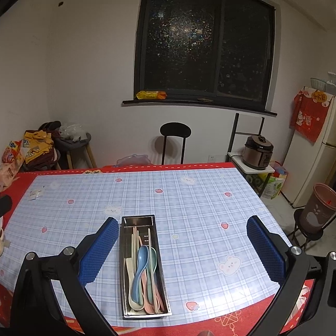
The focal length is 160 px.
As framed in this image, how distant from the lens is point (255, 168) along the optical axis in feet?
4.326

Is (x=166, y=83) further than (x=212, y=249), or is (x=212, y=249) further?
(x=166, y=83)

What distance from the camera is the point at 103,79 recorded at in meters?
1.109

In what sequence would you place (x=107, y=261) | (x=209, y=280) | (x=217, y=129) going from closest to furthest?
(x=209, y=280) < (x=107, y=261) < (x=217, y=129)

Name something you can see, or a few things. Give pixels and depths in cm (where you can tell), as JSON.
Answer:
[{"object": "brown bin", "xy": [321, 212]}, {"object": "dark window", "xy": [203, 52]}, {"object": "black chair", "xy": [175, 134], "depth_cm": 125.6}, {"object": "rice cooker", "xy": [258, 152], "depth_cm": 122.5}, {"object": "table", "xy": [195, 201], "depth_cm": 55.8}, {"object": "fridge", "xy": [317, 155], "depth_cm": 107.1}]

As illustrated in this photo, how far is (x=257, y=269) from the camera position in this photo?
0.318 m

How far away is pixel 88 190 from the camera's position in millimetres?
590

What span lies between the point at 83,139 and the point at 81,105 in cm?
35.2

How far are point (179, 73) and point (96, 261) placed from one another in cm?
149.5

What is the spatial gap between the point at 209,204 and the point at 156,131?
1.018 m

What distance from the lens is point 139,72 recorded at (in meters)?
1.191

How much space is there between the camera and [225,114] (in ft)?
4.581

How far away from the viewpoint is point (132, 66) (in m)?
1.097

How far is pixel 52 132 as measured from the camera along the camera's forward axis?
3.244 ft

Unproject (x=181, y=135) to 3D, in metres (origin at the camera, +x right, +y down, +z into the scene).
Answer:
(0.104, -0.254, 1.247)

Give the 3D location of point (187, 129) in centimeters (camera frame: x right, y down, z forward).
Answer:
(15.1, -30.0, 120.5)

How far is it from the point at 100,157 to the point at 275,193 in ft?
6.543

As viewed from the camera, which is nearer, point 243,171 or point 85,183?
point 85,183
